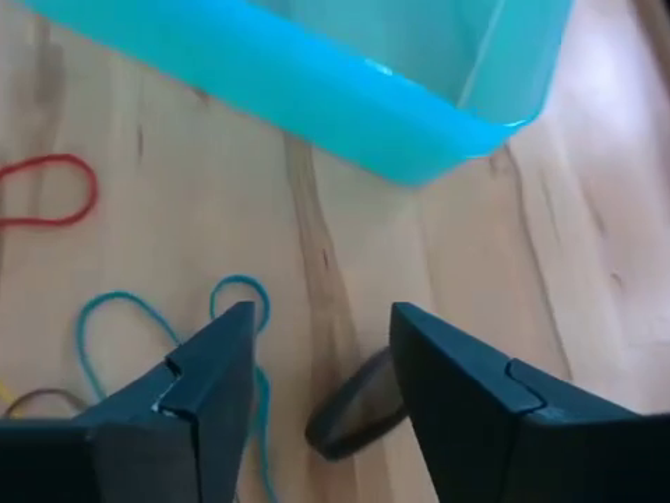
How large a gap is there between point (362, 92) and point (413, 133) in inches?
0.97

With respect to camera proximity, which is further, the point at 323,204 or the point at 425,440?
the point at 323,204

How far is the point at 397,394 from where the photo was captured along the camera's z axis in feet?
0.60

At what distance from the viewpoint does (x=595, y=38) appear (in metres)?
0.27

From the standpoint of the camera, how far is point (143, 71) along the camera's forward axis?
19.8 cm

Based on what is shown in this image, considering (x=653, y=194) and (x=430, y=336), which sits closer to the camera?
(x=430, y=336)

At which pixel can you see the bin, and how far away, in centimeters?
(335, 70), 15.2 centimeters

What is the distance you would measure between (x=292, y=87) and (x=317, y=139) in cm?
3.3

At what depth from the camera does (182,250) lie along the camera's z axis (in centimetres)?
17.9

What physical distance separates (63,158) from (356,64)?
0.12 metres

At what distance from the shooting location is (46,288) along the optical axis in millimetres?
162

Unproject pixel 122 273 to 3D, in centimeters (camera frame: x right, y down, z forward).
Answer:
(-8.3, 0.9, 17.1)

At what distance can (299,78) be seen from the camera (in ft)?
0.54

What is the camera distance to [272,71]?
168 mm

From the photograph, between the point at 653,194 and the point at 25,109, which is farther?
the point at 653,194

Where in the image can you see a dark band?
(352, 412)

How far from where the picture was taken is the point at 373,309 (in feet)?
0.63

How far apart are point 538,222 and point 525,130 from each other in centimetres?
5.0

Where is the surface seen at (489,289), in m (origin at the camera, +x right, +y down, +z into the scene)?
(0.067, 0.017, 0.207)

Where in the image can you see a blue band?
[124, 336]
